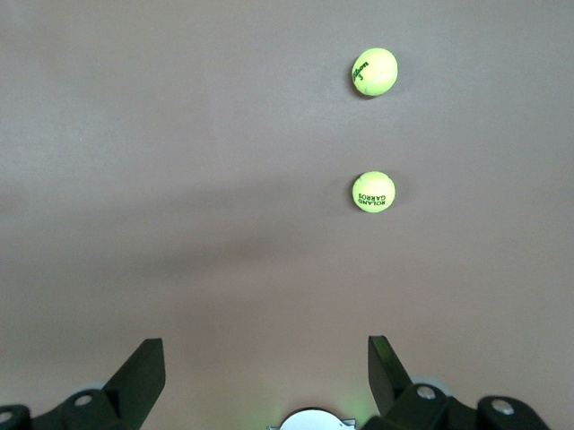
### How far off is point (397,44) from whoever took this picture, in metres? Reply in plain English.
The distance from the camera to point (397,44) is 0.554 metres.

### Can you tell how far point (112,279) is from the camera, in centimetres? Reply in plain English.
From the viewpoint of this photo, point (112,279) is 66.1 centimetres away.

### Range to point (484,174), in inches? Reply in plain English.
Point (484,174) is at a depth of 23.6 inches.

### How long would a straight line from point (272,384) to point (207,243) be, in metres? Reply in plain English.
The estimated distance from point (207,243) to point (272,384) is 0.327 metres.

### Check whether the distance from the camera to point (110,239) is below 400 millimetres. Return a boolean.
False

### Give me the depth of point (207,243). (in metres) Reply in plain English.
From the lens, point (207,243) is about 0.639 metres away.

